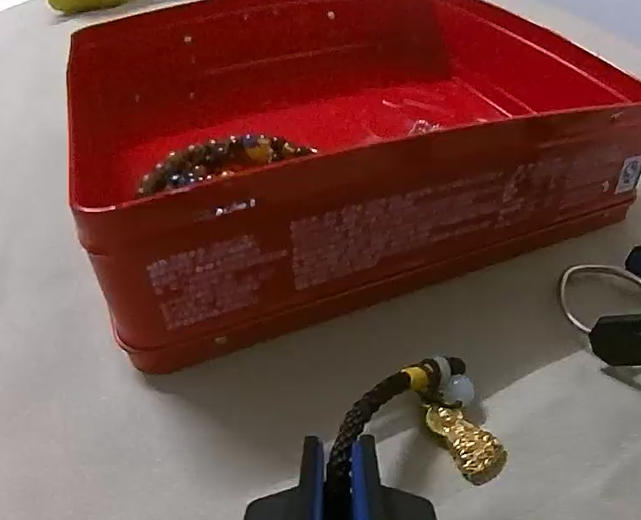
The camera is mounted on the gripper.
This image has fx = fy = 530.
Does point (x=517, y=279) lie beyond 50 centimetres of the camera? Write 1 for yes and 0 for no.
0

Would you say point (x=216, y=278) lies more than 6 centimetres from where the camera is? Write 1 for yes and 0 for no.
1

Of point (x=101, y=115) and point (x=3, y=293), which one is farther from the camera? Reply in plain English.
Point (x=101, y=115), by depth.

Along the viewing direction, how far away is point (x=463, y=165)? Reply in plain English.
Maybe 17.0 centimetres.

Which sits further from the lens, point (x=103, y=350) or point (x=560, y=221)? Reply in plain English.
Point (x=560, y=221) is deeper.

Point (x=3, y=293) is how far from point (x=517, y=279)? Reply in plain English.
~21.9 centimetres

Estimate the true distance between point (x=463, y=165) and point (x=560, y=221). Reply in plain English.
Estimated: 7.2 centimetres.

